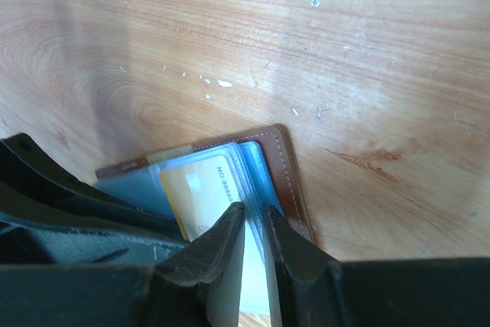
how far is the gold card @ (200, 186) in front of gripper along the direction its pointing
Around 17 mm.
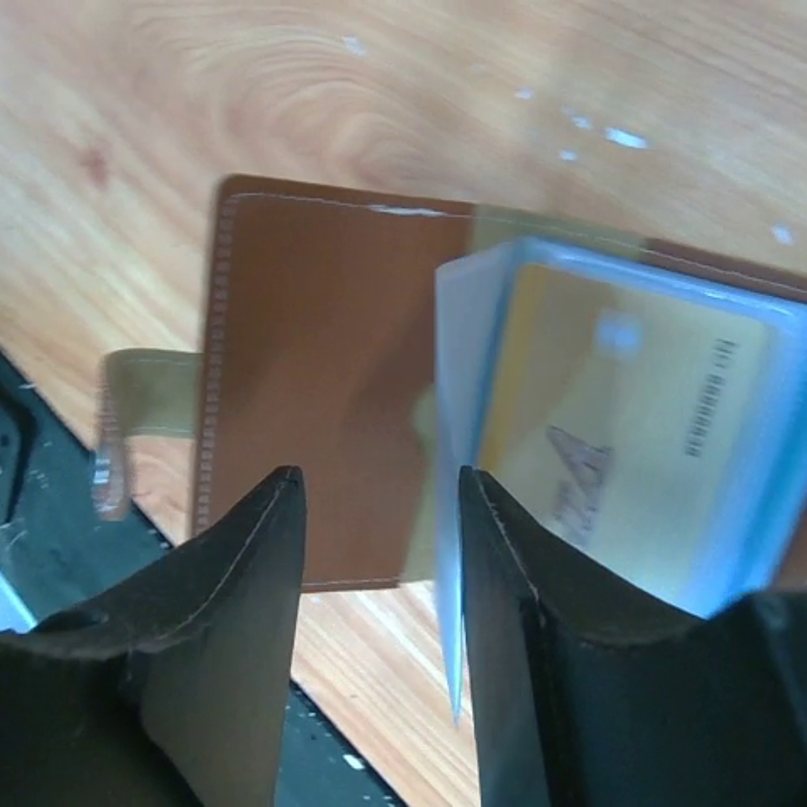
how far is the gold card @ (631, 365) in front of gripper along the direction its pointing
Around 21 mm.
